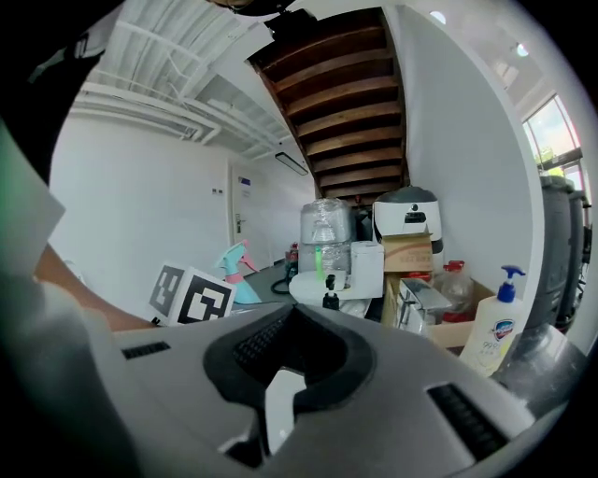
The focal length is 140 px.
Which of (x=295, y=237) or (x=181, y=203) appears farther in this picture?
(x=295, y=237)

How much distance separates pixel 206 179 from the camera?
70.69 inches

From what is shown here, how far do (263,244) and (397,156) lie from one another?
2633 millimetres

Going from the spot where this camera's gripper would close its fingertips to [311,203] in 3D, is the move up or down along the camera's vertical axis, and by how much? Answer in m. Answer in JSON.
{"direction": "up", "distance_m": 0.379}

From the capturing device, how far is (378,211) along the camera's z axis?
1079 millimetres

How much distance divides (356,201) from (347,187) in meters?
0.269

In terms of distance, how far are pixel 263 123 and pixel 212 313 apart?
265.4cm

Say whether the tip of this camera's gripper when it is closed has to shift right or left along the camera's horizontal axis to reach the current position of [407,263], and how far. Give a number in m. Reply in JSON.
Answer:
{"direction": "right", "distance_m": 0.647}

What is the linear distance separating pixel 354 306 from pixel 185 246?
6.742ft

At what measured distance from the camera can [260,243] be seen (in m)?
2.738

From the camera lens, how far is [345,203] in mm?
1286

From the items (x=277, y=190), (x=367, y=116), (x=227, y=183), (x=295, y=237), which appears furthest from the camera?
(x=295, y=237)

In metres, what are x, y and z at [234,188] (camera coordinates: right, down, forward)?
(-1.100, -0.831, 2.214)

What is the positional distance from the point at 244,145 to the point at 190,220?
1.745 meters

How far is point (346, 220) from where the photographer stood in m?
1.259

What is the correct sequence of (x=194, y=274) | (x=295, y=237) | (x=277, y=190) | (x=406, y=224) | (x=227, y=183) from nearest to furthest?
(x=194, y=274)
(x=406, y=224)
(x=227, y=183)
(x=277, y=190)
(x=295, y=237)

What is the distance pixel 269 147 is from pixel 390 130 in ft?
6.030

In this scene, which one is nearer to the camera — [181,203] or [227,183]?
[181,203]

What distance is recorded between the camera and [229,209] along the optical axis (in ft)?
7.041

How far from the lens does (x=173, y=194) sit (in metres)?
1.423

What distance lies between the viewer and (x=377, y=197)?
6.673 feet

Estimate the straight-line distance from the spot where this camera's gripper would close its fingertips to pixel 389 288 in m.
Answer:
0.837

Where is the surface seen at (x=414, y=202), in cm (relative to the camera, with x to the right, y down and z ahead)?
(84.0, -25.5, 85.1)

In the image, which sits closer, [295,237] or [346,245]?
[346,245]

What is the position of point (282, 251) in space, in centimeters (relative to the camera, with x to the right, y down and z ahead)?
(-39.1, 34.9, 335.9)

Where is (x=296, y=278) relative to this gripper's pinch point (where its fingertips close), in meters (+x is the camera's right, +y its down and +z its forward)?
(-0.011, 0.276, 0.984)

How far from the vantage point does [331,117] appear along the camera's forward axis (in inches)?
48.91
